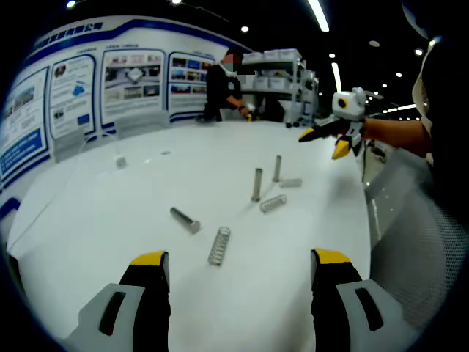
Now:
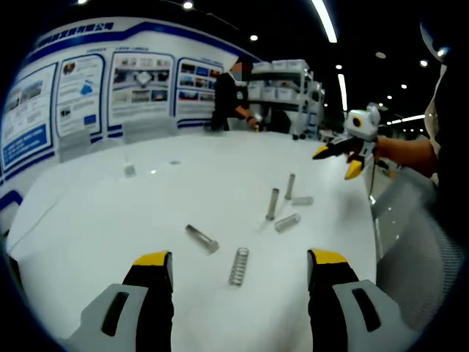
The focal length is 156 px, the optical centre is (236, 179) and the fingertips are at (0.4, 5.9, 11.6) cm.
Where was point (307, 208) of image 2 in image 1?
[295, 190]
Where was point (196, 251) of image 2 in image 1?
[180, 233]
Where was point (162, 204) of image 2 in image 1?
[150, 192]
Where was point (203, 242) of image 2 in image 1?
[185, 223]
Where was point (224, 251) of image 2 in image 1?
[206, 232]
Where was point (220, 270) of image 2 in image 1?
[201, 251]
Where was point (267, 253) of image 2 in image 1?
[250, 233]
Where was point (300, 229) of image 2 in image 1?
[287, 209]
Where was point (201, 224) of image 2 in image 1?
[186, 207]
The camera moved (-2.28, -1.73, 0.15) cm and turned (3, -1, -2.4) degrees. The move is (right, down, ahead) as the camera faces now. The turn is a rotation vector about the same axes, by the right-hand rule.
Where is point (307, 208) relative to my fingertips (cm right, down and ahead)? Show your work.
In image 1: (295, 190)
Lens distortion: small
With the camera's turn undone = (295, 190) rotated by (-3, 1, 2.4) degrees = (298, 201)
Parallax in x = 298 − 307 = -9 px, too small to triangulate
Depth ≈ 30.1 cm
Right of the camera ≈ 14.9 cm
Down from the camera ≈ 6.1 cm
Offset = (right, down, depth) − fingertips = (14.9, 6.1, 30.1) − (0.4, 5.9, 11.6) = (14.5, 0.2, 18.5) cm
If I closed now, would that point be between the fingertips? no
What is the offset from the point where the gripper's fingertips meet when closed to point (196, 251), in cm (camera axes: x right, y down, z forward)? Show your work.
In image 1: (180, 233)
Lens distortion: too large to triangulate
Depth ≈ 18.6 cm
Right of the camera ≈ -5.3 cm
Down from the camera ≈ 9.6 cm
Offset = (right, down, depth) − fingertips = (-5.3, 9.6, 18.6) − (0.4, 5.9, 11.6) = (-5.7, 3.7, 7.0) cm
If I closed now, would that point be between the fingertips? no
